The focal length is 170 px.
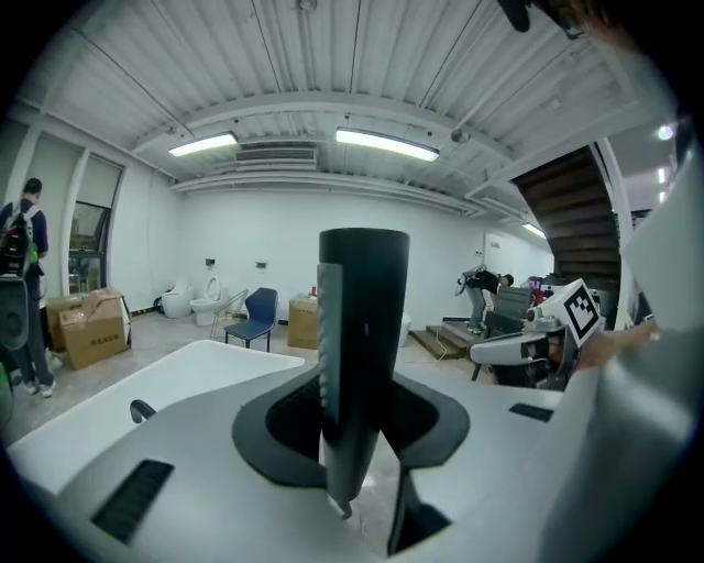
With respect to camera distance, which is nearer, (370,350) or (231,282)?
(370,350)

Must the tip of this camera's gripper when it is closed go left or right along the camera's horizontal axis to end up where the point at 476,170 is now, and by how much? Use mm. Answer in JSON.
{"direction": "right", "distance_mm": 1967}

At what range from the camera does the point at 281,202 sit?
2663 mm

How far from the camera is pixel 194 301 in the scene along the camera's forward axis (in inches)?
82.70

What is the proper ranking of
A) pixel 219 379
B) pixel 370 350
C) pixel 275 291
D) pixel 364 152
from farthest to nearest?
1. pixel 364 152
2. pixel 275 291
3. pixel 219 379
4. pixel 370 350

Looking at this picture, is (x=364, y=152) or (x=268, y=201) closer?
(x=364, y=152)

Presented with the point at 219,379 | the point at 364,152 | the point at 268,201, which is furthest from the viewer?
the point at 268,201

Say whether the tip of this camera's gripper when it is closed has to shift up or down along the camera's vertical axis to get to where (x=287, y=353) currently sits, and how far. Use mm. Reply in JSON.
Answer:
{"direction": "down", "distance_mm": 812}

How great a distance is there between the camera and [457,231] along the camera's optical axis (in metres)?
2.913

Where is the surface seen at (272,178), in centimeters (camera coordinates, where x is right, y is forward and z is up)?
(-117.8, 225.6, 169.6)

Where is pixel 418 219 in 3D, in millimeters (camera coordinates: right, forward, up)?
(1356, 2839, 1224)

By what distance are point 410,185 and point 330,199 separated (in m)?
1.525

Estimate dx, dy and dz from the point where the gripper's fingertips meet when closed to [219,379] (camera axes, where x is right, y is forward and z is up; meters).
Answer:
(-0.783, 0.675, -0.533)

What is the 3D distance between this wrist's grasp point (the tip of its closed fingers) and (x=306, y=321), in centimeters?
205.7

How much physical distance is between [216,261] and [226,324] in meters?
1.232

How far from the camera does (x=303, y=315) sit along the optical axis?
80.51 inches

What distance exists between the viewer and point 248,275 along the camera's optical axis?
272.1 centimetres

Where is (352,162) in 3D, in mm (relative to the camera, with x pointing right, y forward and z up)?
(104, 2306, 1970)

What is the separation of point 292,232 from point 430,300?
285.5 centimetres

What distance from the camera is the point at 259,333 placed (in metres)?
1.462

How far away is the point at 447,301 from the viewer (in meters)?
3.020

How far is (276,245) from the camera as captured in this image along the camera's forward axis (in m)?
2.723

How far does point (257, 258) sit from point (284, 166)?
5.203 feet

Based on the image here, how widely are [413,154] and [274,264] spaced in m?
2.600

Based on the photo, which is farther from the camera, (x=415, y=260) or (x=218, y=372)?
(x=415, y=260)

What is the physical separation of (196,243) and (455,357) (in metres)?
4.908

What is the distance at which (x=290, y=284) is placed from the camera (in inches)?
110.04
